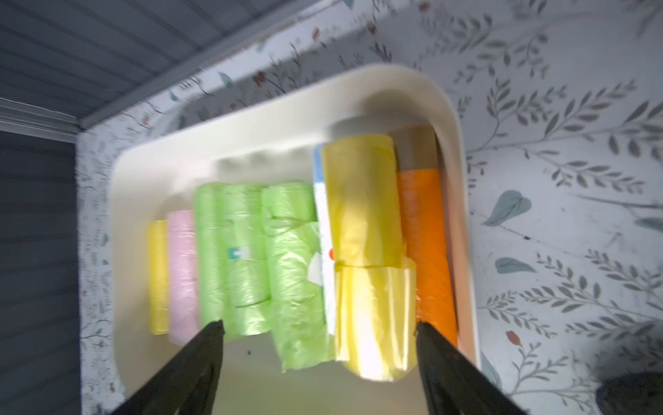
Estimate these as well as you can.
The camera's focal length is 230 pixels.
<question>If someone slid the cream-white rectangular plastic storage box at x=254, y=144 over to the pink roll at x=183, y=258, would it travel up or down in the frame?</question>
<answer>Down.</answer>
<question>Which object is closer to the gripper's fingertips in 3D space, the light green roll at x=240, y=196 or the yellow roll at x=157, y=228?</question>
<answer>The light green roll.</answer>
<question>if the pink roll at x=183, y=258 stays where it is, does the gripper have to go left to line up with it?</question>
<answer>Yes.</answer>
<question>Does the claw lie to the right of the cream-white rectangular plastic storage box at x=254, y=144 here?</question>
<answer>Yes.</answer>
